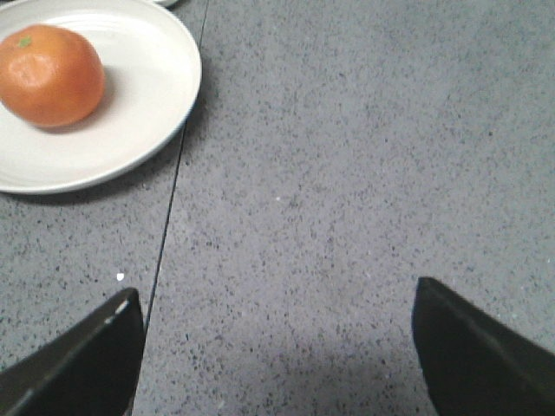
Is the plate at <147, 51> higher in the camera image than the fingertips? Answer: yes
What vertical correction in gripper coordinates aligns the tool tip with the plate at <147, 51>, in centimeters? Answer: 6.1 centimeters up
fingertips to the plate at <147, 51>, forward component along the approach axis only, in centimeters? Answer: approximately 27.8 centimeters
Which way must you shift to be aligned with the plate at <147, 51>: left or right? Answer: left
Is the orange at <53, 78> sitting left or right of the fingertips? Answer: left
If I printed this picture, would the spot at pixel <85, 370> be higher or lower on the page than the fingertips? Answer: lower
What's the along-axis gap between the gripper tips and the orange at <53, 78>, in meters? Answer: approximately 0.192 meters
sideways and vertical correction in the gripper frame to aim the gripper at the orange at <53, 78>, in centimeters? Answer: 14.5 centimeters to the left and 4.6 centimeters up
